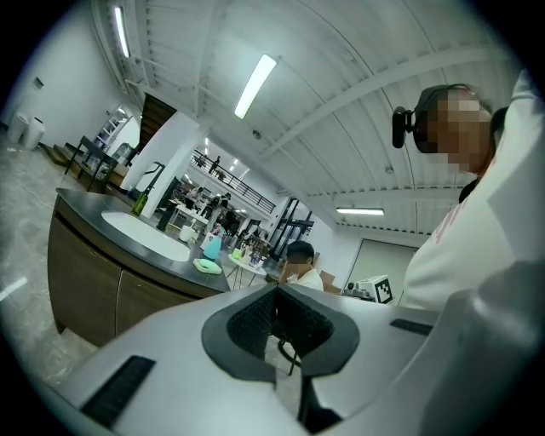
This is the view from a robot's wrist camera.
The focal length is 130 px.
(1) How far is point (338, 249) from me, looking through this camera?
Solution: 419.8 centimetres.
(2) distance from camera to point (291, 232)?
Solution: 546.1 centimetres.
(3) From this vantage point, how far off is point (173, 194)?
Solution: 277.2 centimetres.
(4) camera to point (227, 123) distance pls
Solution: 241.4 centimetres.
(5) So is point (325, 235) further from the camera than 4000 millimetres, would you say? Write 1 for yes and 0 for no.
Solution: 1
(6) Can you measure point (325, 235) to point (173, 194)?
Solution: 524.8 centimetres.
